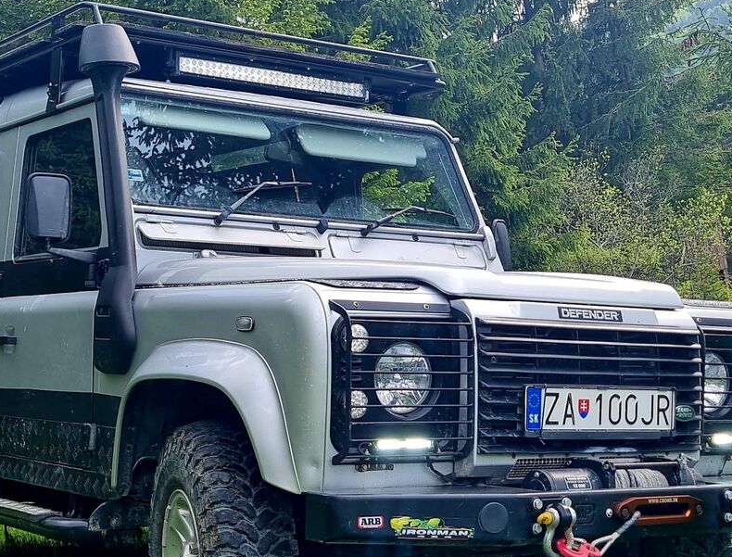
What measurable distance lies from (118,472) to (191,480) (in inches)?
29.5

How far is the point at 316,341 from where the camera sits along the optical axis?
11.8 feet

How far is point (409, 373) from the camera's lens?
3674 mm

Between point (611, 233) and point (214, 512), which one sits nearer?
point (214, 512)

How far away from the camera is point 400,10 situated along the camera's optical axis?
21.3 m

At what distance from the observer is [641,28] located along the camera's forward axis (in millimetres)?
32905

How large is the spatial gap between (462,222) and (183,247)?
59.9 inches

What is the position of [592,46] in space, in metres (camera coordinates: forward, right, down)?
(32.92, 6.23, -6.36)

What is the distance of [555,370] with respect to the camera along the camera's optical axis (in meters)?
3.95

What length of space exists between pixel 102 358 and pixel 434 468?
1.57 m

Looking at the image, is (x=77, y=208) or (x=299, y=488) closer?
(x=299, y=488)

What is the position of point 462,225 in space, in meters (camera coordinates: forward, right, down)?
(5.71, 0.47, -0.25)

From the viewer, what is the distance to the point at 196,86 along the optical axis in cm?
542

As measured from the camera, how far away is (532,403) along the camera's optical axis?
3878 mm

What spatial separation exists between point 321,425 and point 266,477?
10.3 inches

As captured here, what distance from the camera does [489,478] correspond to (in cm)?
380

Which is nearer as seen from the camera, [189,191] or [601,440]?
[601,440]

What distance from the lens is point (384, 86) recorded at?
632cm

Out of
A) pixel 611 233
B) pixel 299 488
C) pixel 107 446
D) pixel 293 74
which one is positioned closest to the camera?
pixel 299 488

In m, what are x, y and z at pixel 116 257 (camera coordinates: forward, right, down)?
(4.68, -1.00, -0.09)

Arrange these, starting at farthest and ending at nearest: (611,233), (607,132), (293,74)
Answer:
1. (607,132)
2. (611,233)
3. (293,74)

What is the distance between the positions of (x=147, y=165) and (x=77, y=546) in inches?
131

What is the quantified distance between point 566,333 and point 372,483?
0.89 metres
